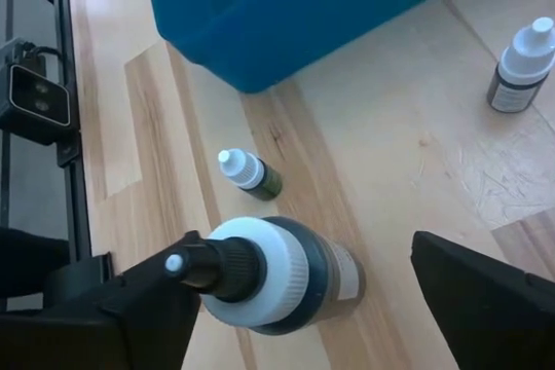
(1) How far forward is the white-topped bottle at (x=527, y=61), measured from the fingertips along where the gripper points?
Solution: approx. 3.9cm
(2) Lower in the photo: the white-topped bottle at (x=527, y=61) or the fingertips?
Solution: the fingertips
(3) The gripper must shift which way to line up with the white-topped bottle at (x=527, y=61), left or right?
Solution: right
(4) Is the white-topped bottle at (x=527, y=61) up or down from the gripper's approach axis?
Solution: up
